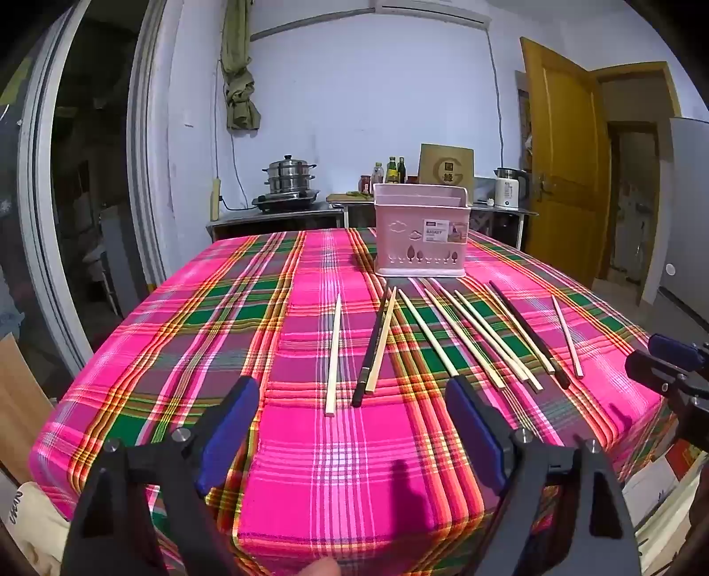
pixel (562, 233) depth (from camera) - 53.7 inches.
pixel (284, 441) distance from lens - 6.3 inches.
closer: pixel (415, 342) or pixel (464, 94) - Pixel (415, 342).
real distance pixel (380, 75) to pixel (562, 233) - 62.7 inches.
pixel (283, 289) distance from lens - 14.9 inches.
pixel (275, 340) z distance from camera - 10.5 inches.
line length pixel (415, 342) to pixel (284, 441) - 6.1 inches.
